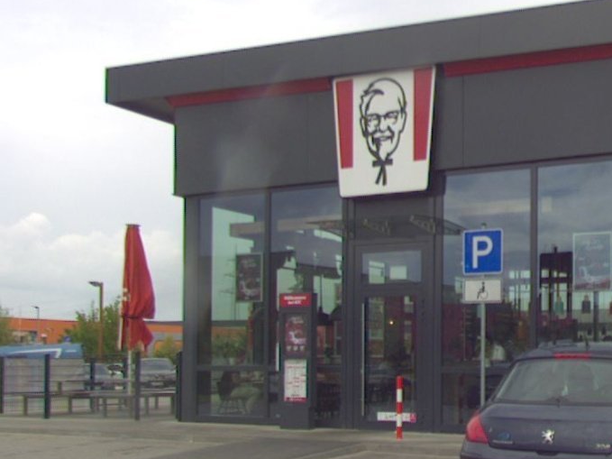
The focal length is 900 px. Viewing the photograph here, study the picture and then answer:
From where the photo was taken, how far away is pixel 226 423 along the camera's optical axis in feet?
53.7

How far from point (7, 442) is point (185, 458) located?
4.88 m

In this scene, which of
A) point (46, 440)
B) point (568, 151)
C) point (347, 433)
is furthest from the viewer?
point (46, 440)

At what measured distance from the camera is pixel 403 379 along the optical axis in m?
13.3

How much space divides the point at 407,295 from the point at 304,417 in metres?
2.62

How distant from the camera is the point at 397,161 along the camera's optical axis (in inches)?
575

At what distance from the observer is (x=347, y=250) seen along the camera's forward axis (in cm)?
1525

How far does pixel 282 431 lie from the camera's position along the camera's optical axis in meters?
15.0

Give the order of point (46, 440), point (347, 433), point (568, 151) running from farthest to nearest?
1. point (46, 440)
2. point (347, 433)
3. point (568, 151)

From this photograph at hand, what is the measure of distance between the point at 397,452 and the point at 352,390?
2.74 meters

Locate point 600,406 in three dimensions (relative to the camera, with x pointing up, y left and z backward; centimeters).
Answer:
(-123, -211, -618)

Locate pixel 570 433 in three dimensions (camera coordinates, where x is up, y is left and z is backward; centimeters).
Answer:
(-140, -187, -612)

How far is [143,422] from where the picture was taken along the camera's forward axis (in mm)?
18057

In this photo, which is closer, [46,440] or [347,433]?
[347,433]

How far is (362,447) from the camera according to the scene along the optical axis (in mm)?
12532

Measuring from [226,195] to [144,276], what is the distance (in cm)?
551

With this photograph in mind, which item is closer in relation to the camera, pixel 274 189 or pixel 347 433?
pixel 347 433

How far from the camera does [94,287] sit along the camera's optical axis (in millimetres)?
54257

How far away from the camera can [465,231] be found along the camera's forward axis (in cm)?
1244

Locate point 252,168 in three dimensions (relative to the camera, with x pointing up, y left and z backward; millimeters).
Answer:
(1028, 865, -16630)

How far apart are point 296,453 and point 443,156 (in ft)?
16.8

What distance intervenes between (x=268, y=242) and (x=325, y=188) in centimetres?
151
